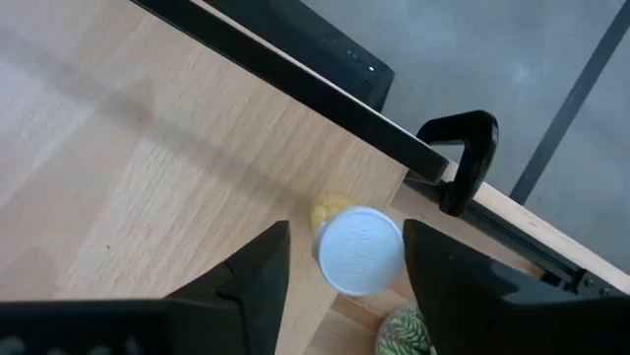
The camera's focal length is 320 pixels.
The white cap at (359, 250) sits 17 mm from the gripper's fingertips.
